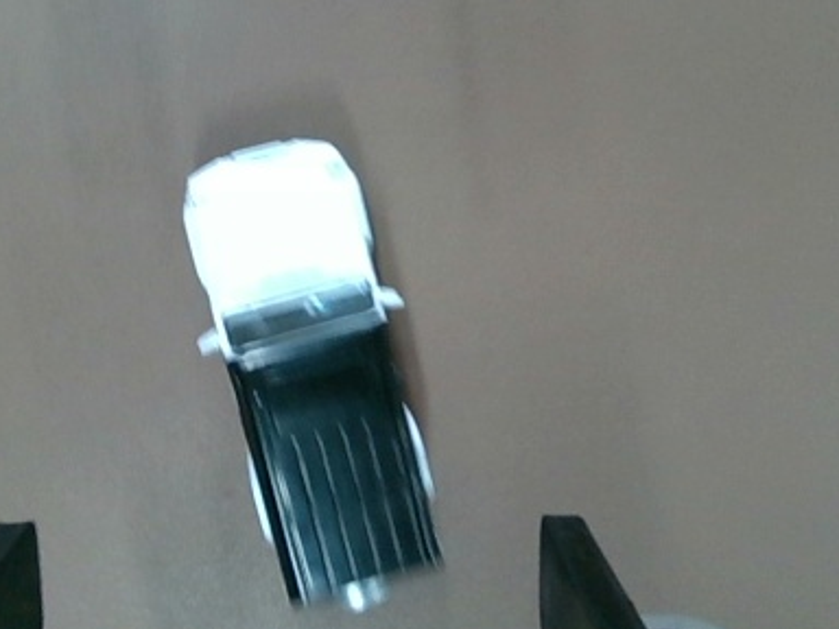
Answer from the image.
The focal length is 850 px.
how far away is the white jeep toy at 304,383 from the camera in this shot
Approximately 9.2 inches.
In the wrist camera, up or down from the end effector centerline, how far is the white jeep toy at 304,383?
Up: 0.4 inches.
